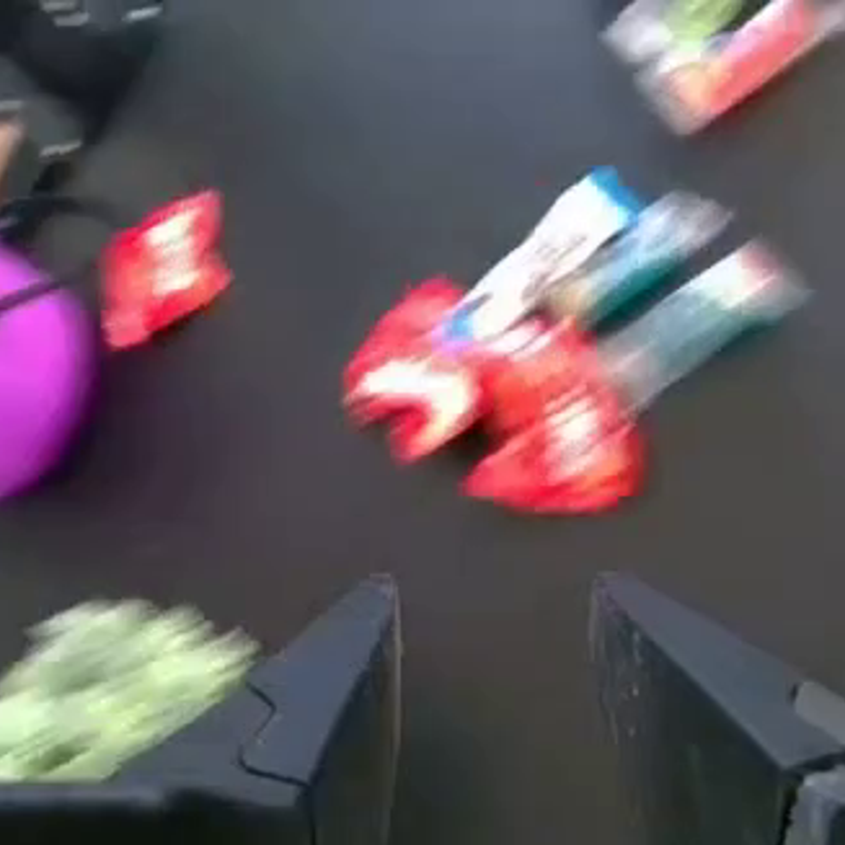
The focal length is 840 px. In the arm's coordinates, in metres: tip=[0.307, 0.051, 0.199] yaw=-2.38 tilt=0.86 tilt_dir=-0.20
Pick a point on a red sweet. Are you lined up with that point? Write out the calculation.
Red sweet: pixel (406, 378)
Where the gripper would land if lowered vertically: (808, 684)
Gap right in the image ≈ -0.147 m
Gap up in the image ≈ 0.136 m
Image right, in the arm's axes = (cos(yaw), sin(yaw)) = (cos(-2.38), sin(-2.38)) = (-0.724, -0.690)
Image up, in the arm's axes = (-sin(yaw), cos(yaw)) = (0.690, -0.724)
Move = gap right · image right + gap up · image up = -0.147 · (-0.724, -0.690) + 0.136 · (0.690, -0.724) = (0.200, 0.003) m
Target = tip + move = (0.307, 0.051) + (0.200, 0.003) = (0.507, 0.054) m
Distance to move = √(0.200² + 0.003²) = 0.200 m
Lined up (within 0.02 m)? 0.200 ≥ 0.02, so no
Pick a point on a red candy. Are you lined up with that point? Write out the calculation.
Red candy: pixel (166, 272)
Where the gripper would land if lowered vertically: (808, 684)
Gap right in the image ≈ -0.320 m
Gap up in the image ≈ 0.246 m
Image right, in the arm's axes = (cos(yaw), sin(yaw)) = (cos(-2.38), sin(-2.38)) = (-0.724, -0.690)
Image up, in the arm's axes = (-sin(yaw), cos(yaw)) = (0.690, -0.724)
Move = gap right · image right + gap up · image up = -0.320 · (-0.724, -0.690) + 0.246 · (0.690, -0.724) = (0.401, 0.043) m
Target = tip + move = (0.307, 0.051) + (0.401, 0.043) = (0.708, 0.094) m
Distance to move = √(0.401² + 0.043²) = 0.403 m
Lined up (within 0.02 m)? 0.403 ≥ 0.02, so no
